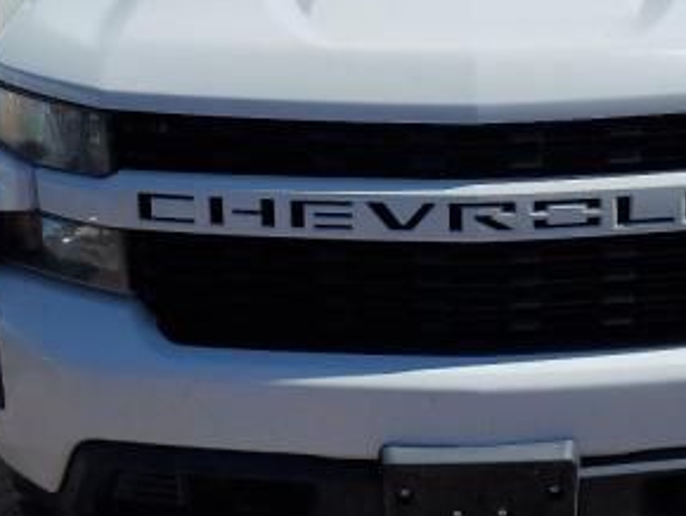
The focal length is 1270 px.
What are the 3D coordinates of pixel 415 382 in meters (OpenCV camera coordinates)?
(0.12, 0.21, 2.13)

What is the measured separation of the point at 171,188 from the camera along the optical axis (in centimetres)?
219

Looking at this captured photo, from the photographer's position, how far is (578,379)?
6.92 ft

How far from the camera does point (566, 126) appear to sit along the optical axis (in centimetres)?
208

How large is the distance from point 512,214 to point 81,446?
0.85m

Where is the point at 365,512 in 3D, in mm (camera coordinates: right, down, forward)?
(41, 430, 2202)

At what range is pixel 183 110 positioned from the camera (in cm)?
216

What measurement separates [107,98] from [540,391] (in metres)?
0.88

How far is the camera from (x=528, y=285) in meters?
2.15

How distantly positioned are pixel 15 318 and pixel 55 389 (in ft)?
0.50

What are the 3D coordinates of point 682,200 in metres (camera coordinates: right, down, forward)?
(0.57, -0.10, 2.09)

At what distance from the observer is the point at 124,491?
2319 millimetres

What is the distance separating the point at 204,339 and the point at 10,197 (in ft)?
1.44

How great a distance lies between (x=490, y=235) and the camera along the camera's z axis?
2108mm

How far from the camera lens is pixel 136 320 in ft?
7.40

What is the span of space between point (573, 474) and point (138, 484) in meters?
0.76

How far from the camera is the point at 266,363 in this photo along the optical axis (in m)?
2.18

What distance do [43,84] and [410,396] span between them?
857 millimetres
